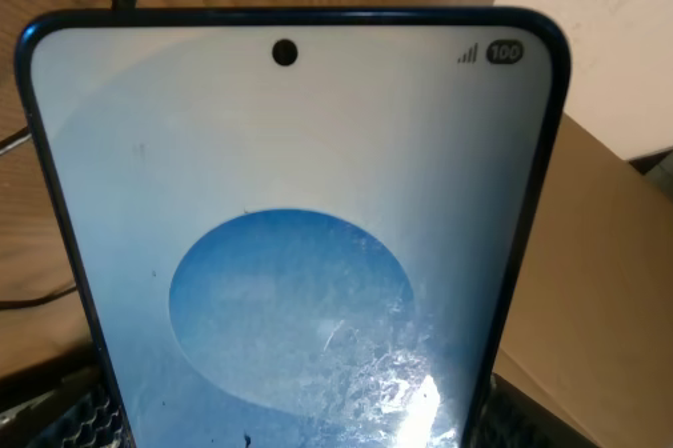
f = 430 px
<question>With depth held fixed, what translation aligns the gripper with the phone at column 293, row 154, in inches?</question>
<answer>left 0.0 inches and up 2.2 inches</answer>
